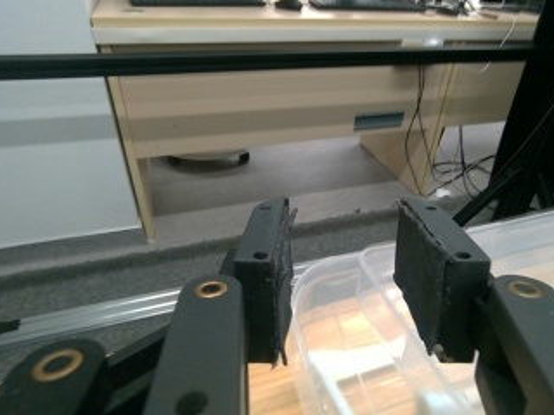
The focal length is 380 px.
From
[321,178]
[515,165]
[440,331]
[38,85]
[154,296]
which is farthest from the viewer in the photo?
[321,178]

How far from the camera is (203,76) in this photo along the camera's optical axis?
1.136 metres

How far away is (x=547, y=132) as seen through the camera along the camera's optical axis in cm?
115.2

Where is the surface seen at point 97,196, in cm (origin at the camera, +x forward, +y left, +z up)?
(121.5, 55.9, 3.6)

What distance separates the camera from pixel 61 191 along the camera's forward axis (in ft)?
3.848

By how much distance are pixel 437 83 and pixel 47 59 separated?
3.981 feet

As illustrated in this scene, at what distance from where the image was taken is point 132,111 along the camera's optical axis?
1.132 meters

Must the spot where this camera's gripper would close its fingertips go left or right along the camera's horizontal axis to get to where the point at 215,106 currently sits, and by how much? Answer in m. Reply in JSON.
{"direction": "left", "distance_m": 0.209}

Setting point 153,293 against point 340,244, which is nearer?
point 153,293

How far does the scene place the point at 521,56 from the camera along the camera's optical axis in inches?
41.98

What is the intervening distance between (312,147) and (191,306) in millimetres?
1942

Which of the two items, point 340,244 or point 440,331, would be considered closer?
point 440,331

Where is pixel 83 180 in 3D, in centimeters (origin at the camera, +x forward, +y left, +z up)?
(117.3, 58.0, 8.1)

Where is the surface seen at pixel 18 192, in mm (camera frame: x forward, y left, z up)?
(1140, 750, 43)

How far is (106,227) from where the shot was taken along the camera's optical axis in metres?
1.287

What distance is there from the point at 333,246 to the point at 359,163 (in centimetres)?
65.6

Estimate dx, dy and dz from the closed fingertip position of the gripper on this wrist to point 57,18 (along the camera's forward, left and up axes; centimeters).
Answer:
(81.9, 54.2, 46.1)

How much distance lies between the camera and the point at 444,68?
1.319 meters

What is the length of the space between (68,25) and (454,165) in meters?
1.549

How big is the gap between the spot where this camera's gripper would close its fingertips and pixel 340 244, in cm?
126.6

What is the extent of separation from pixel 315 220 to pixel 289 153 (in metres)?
0.568

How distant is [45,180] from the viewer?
114.2cm

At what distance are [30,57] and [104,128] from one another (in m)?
0.383

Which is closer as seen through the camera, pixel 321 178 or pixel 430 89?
pixel 430 89

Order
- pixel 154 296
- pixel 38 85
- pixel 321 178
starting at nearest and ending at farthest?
pixel 38 85, pixel 154 296, pixel 321 178

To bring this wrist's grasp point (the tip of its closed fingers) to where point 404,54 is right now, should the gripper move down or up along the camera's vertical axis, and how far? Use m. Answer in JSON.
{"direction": "up", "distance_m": 0.398}

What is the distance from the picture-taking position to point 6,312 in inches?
43.98
